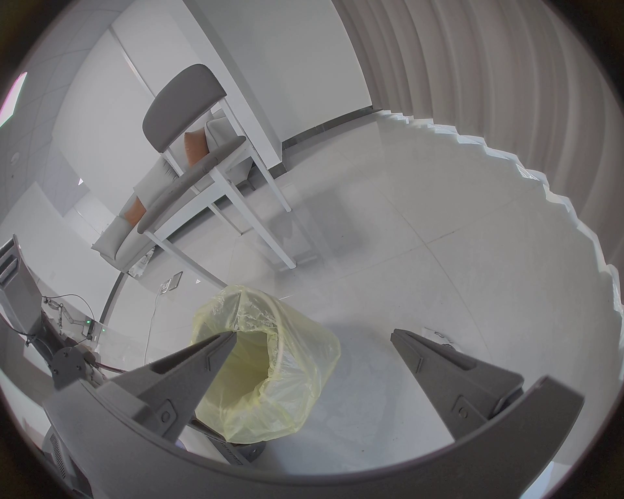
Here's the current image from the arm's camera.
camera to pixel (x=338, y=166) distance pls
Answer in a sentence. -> The distance between the camera and pixel (x=338, y=166) comes out to 977mm.
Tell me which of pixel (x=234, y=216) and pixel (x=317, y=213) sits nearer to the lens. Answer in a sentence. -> Measured from the camera, the closer of pixel (x=234, y=216) and pixel (x=317, y=213) is pixel (x=317, y=213).
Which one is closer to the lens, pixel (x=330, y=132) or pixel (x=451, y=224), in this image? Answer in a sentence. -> Depth-wise, of pixel (x=330, y=132) and pixel (x=451, y=224), the nearer is pixel (x=451, y=224).
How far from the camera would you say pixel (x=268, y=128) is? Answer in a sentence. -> The distance between the lens and pixel (x=268, y=128) is 1296mm.
